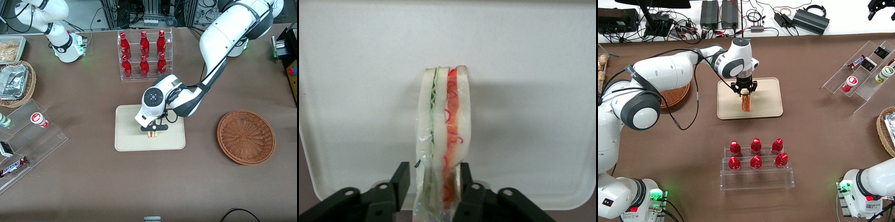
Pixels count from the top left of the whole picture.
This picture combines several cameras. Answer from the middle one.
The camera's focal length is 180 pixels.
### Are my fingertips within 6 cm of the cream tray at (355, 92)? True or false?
False.

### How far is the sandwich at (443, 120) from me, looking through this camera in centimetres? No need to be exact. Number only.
16

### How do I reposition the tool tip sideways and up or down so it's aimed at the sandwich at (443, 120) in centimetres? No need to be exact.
right: 1; up: 5

